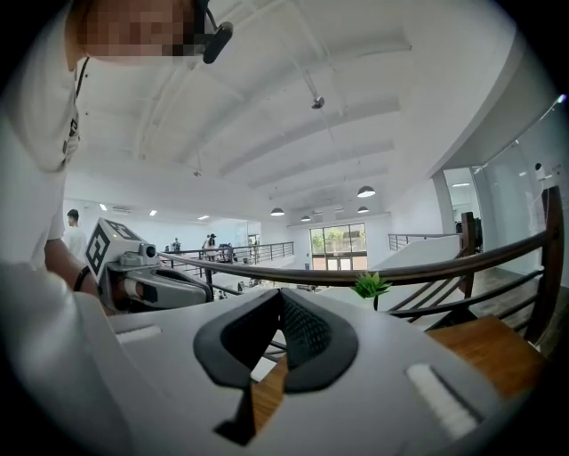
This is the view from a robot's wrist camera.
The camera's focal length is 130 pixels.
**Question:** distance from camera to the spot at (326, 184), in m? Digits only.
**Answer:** 5.39

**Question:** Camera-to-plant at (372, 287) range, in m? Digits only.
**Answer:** 0.47

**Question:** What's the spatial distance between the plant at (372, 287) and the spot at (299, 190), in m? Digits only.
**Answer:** 5.69

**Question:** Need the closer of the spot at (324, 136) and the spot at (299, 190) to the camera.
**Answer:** spot at (324, 136)

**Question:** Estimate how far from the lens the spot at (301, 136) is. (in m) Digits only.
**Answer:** 3.11

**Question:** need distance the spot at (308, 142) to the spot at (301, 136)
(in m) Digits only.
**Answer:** 0.41

